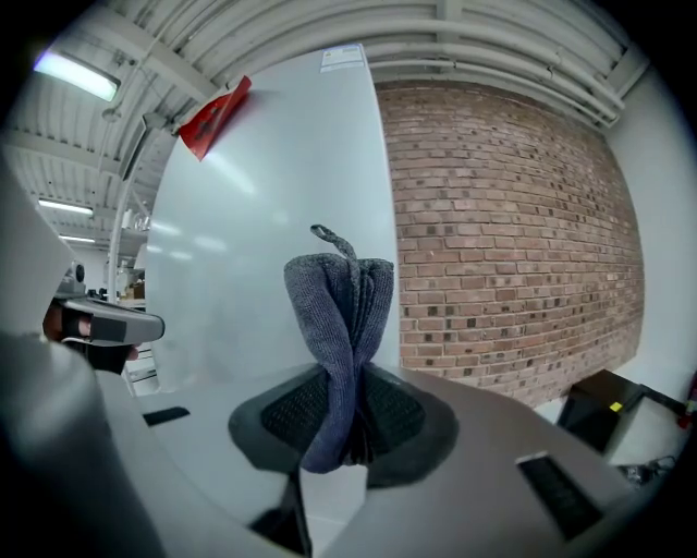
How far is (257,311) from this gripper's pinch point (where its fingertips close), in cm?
8.8

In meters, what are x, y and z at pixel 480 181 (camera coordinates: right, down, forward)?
(0.646, -0.488, 0.594)

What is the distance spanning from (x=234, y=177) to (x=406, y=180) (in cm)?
76.8

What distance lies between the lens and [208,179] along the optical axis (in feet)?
0.545

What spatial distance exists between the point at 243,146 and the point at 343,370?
26.6 cm

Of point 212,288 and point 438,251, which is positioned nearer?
point 212,288

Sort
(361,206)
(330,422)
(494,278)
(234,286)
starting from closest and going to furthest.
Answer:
(330,422)
(361,206)
(234,286)
(494,278)

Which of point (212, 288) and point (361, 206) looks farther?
point (212, 288)

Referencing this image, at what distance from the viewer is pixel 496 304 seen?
0.582 metres

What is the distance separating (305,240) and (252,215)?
0.069 m

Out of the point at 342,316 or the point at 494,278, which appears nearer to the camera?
the point at 342,316

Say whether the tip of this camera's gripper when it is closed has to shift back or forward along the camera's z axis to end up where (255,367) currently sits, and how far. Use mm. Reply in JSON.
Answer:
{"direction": "forward", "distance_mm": 35}

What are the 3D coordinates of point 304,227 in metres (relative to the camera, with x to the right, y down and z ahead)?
(-0.036, -0.046, 0.131)

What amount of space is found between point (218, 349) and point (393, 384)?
19.3 centimetres

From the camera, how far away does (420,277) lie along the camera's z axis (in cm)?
67.3

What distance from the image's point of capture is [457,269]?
2.073ft

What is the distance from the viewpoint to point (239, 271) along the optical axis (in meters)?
0.146

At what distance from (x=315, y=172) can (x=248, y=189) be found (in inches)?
3.06

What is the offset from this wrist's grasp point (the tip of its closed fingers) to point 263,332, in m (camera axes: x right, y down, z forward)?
(-0.071, -0.006, 0.033)

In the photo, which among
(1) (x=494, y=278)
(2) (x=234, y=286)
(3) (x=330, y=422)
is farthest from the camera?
(1) (x=494, y=278)

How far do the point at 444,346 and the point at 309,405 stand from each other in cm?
74.9

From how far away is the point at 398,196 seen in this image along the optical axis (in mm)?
698

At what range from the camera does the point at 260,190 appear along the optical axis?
142mm

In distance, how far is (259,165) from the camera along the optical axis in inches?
5.69

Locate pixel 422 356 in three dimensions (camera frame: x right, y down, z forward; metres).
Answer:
(0.333, 0.335, 0.663)

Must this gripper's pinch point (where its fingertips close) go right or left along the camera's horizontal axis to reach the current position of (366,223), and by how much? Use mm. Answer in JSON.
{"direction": "right", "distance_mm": 21}

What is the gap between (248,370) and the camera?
14.4cm
